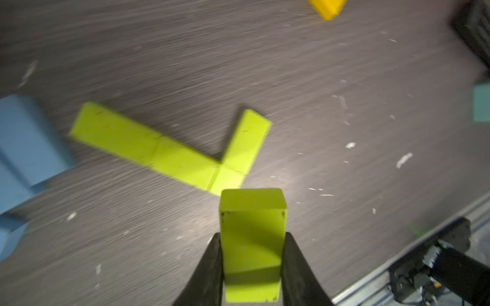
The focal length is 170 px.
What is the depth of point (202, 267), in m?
0.071
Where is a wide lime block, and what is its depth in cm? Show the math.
Pixel: (252, 209)
Edges: (221, 246), (283, 245)
Apparent span = sqrt((283 - 221)^2 + (246 - 245)^2) = 62 px
Physical span ≈ 2.8 cm
Depth = focal length * physical span / apparent span = 170 * 2.8 / 62 = 7.7 cm
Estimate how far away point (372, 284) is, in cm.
28.5
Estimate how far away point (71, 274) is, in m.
0.162
